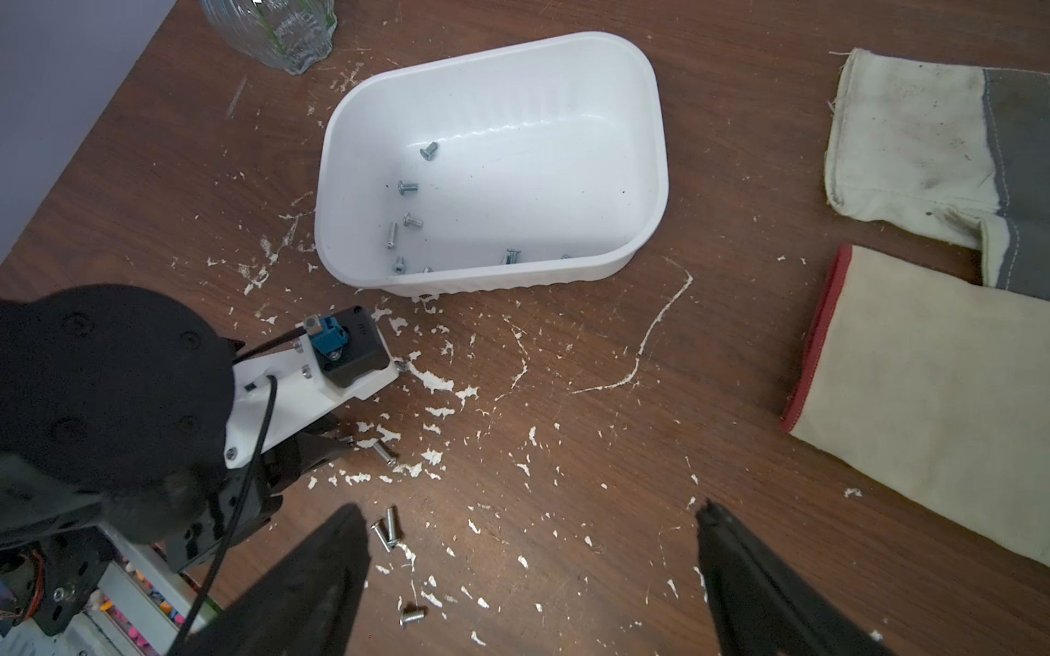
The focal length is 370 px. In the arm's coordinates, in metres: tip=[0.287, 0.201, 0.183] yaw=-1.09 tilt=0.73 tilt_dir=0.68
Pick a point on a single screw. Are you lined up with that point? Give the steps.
Single screw: at (411, 616)
Going straight down, the gripper lands at: (572, 460)
Offset right in the picture ≈ -0.114 m
Offset up in the picture ≈ -0.100 m
Picture right, in the arm's axes = (cos(yaw), sin(yaw)) = (cos(-1.09), sin(-1.09)) = (0.462, -0.887)
Picture up, in the arm's axes = (-sin(yaw), cos(yaw)) = (0.887, 0.462)
Move = offset right × picture right + offset up × picture up = -0.114 × (0.462, -0.887) + (-0.100) × (0.887, 0.462) = (-0.141, 0.055) m
New position = tip + move = (0.287, 0.201) + (-0.141, 0.055) = (0.146, 0.256) m
Distance to move = √((-0.141)² + 0.055²) = 0.151 m
Lined up (within 0.02 m)? 0.151 ≥ 0.02, so no
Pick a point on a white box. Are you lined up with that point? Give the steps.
White box: at (512, 280)
Going straight down, the gripper lands at: (572, 460)
Offset right in the picture ≈ -0.036 m
Offset up in the picture ≈ 0.112 m
Picture right, in the arm's axes = (cos(yaw), sin(yaw)) = (cos(-1.09), sin(-1.09)) = (0.462, -0.887)
Picture up, in the arm's axes = (-sin(yaw), cos(yaw)) = (0.887, 0.462)
Move = offset right × picture right + offset up × picture up = -0.036 × (0.462, -0.887) + 0.112 × (0.887, 0.462) = (0.083, 0.084) m
New position = tip + move = (0.287, 0.201) + (0.083, 0.084) = (0.370, 0.285) m
Distance to move = √(0.083² + 0.084²) = 0.118 m
Lined up (within 0.02 m)? 0.118 ≥ 0.02, so no
